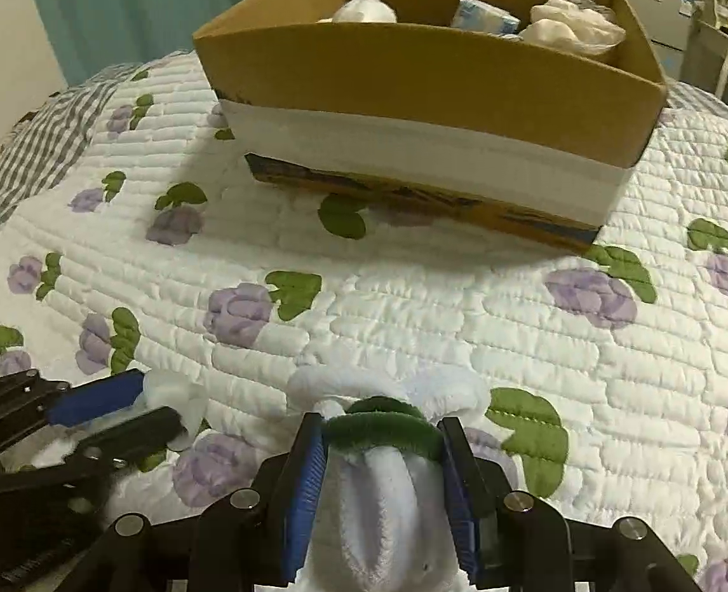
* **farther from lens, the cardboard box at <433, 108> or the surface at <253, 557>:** the cardboard box at <433, 108>
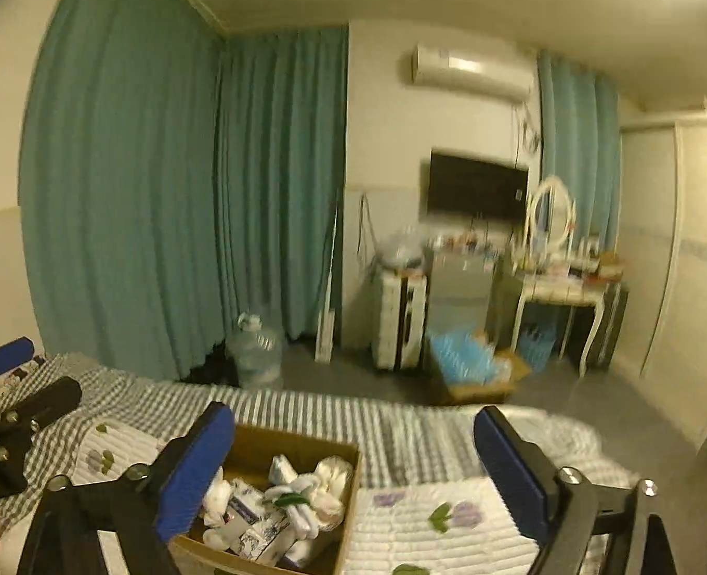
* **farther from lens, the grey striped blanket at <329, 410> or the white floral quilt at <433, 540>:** the grey striped blanket
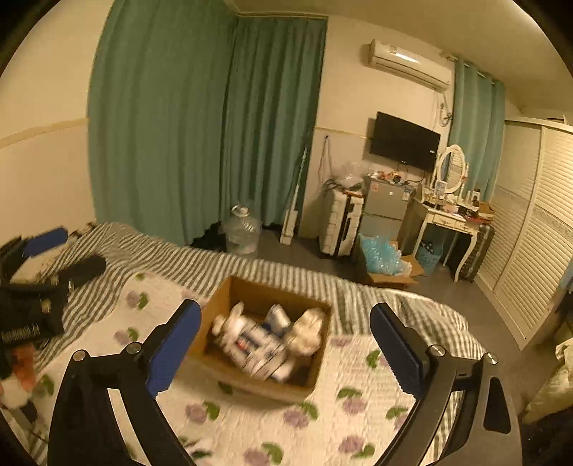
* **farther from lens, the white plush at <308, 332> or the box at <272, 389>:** the white plush
